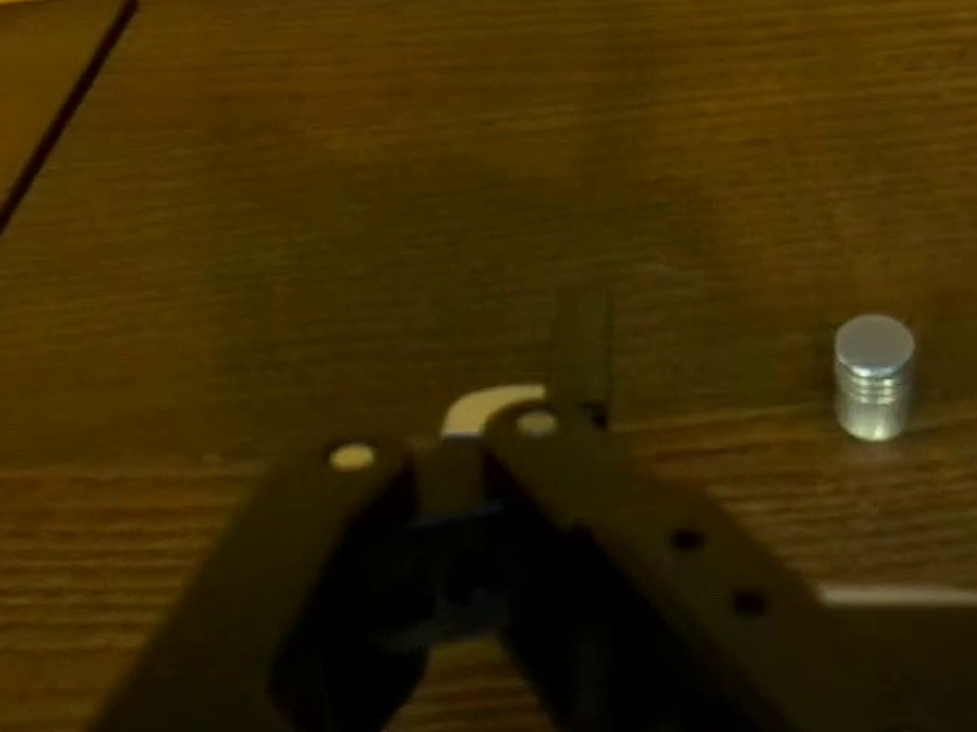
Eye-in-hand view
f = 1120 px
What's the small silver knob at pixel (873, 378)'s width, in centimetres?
1.2cm.
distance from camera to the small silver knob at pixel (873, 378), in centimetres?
17.3cm.
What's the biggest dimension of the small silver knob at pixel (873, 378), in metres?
0.020m.
